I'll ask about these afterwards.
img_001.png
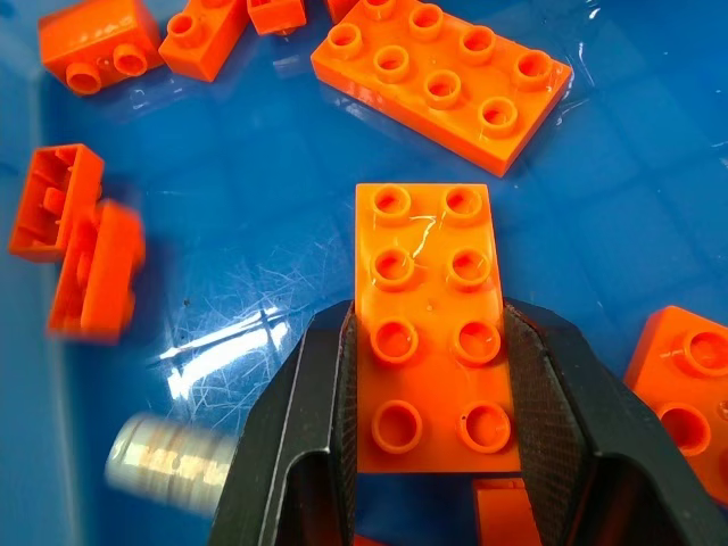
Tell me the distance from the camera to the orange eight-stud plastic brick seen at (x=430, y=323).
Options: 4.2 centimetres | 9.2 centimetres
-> 9.2 centimetres
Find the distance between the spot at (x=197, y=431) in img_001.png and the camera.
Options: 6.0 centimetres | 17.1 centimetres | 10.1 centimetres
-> 10.1 centimetres
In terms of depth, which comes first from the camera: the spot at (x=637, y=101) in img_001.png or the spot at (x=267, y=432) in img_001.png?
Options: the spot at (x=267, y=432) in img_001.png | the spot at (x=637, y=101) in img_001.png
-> the spot at (x=267, y=432) in img_001.png
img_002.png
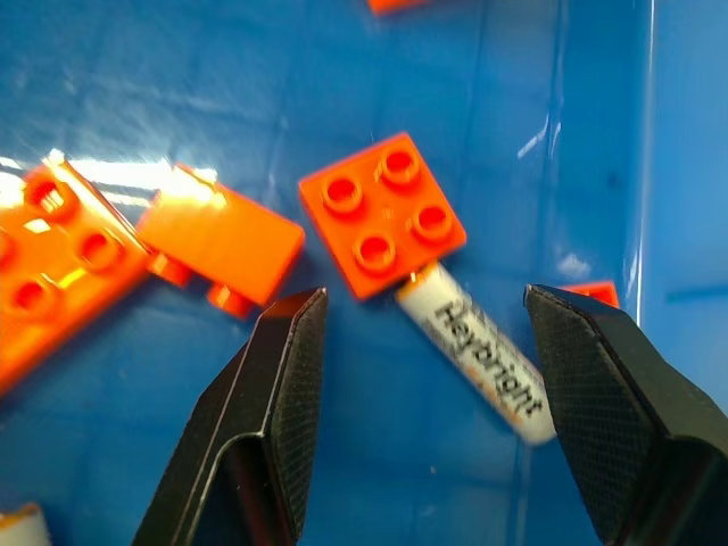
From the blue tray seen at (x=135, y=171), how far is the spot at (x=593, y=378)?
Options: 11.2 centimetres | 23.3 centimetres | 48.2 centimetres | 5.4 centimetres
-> 11.2 centimetres
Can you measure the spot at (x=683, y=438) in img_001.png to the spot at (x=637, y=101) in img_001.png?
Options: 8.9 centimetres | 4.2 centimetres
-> 8.9 centimetres
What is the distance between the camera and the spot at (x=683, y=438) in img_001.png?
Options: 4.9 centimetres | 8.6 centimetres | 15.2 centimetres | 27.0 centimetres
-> 8.6 centimetres
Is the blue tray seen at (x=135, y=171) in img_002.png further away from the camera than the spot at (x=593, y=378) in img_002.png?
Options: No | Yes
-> Yes
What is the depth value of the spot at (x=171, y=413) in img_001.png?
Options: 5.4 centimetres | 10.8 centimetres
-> 10.8 centimetres
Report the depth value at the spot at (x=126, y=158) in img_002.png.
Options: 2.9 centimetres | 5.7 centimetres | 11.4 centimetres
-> 11.4 centimetres
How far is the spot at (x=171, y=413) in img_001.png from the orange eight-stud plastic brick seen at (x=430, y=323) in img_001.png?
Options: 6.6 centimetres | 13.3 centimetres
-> 6.6 centimetres
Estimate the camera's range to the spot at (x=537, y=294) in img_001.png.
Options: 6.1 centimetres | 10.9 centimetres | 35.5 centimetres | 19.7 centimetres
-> 10.9 centimetres
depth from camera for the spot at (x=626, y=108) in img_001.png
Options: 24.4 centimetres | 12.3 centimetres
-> 12.3 centimetres
